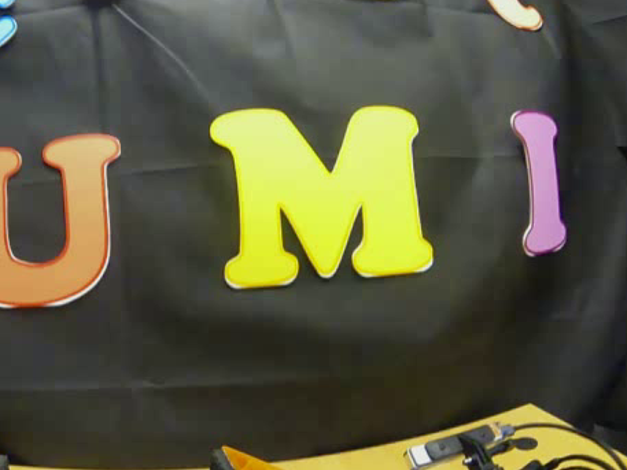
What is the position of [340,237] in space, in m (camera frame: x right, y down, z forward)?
(0.041, 0.004, 0.645)

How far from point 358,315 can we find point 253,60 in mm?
460

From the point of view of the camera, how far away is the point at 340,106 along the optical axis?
26.14 inches

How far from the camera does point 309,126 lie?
25.34 inches

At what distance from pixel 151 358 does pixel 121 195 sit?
266 mm

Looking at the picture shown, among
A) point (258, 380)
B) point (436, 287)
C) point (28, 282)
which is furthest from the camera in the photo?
point (436, 287)

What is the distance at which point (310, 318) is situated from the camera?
0.62 metres

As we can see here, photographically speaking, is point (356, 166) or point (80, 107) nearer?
point (80, 107)

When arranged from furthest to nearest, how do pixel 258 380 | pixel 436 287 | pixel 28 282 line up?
1. pixel 436 287
2. pixel 258 380
3. pixel 28 282

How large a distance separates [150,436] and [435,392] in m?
0.48

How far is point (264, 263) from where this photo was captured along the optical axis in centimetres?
60.7

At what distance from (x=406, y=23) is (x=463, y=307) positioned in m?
0.57

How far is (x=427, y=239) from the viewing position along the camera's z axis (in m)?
0.69

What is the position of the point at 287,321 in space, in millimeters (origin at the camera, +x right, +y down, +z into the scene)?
(-34, 138, 613)

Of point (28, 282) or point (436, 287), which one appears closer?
point (28, 282)

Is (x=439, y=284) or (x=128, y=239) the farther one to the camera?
(x=439, y=284)

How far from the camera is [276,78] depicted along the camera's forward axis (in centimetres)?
63.6

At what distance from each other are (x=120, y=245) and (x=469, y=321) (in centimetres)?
59.0

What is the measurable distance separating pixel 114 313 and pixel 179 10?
554 millimetres

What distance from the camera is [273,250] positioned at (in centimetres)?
61.3

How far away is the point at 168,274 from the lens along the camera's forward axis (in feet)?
1.85

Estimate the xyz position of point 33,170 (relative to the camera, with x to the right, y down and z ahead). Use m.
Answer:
(-0.384, -0.115, 0.515)

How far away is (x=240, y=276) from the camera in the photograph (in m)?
0.60
